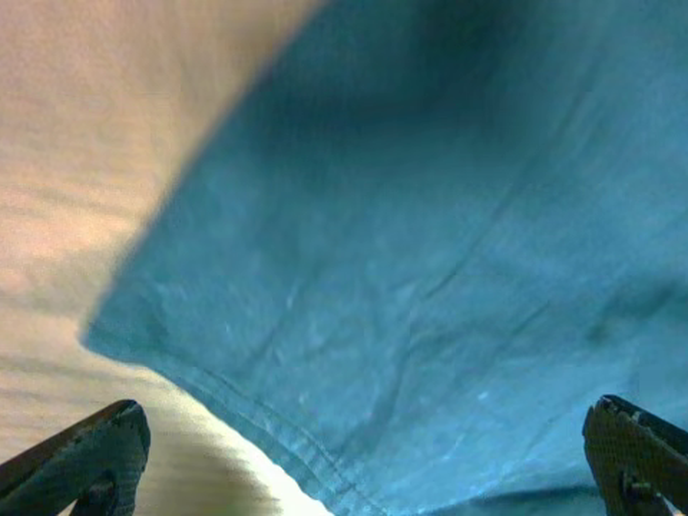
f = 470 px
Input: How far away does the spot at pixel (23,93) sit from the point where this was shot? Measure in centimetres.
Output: 21.7 centimetres.
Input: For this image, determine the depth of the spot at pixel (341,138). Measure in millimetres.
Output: 211 millimetres.
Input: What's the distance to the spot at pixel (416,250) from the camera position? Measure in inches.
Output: 8.5 inches.
